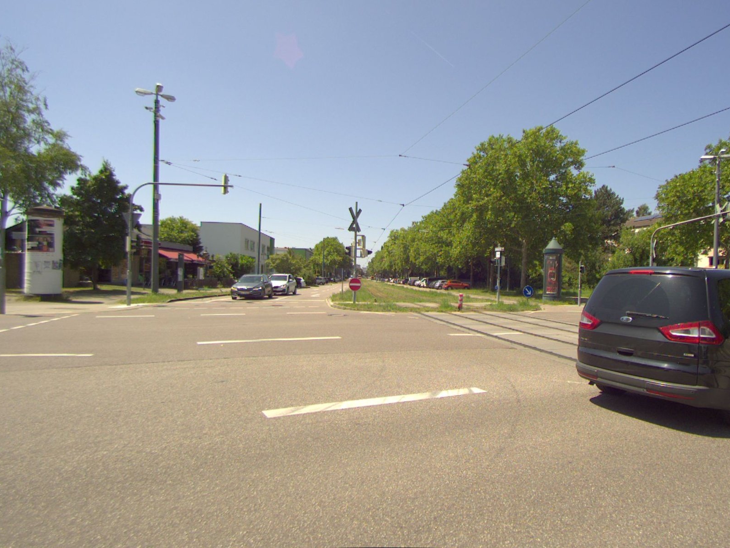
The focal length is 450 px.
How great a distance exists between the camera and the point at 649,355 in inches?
165

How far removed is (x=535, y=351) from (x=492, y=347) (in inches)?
34.3

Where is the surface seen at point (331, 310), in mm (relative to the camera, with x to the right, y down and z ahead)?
(-1254, 1317, 16992)

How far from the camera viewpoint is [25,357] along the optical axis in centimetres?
727

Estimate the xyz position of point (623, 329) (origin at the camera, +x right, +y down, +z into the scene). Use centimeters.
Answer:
(261, 54, 440)

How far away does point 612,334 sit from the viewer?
454 cm

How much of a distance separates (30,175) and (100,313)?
62.4 feet

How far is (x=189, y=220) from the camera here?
163ft

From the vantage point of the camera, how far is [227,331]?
10.8 metres

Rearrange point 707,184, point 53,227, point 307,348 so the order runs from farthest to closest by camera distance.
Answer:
point 707,184
point 53,227
point 307,348

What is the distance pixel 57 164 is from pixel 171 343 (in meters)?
26.9

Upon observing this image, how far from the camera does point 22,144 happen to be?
27295 mm

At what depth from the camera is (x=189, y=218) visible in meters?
51.8

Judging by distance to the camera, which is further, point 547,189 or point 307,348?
point 547,189

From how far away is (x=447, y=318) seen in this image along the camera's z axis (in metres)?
15.7

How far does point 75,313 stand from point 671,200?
130 feet

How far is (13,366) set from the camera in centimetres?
667

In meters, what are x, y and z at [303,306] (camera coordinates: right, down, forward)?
(-2.62, 1.32, 19.41)

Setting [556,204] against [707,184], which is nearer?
[707,184]

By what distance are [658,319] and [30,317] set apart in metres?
14.9

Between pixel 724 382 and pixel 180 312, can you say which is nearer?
pixel 724 382

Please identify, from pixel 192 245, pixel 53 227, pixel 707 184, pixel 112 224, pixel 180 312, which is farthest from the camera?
pixel 192 245

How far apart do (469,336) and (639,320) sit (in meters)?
6.88
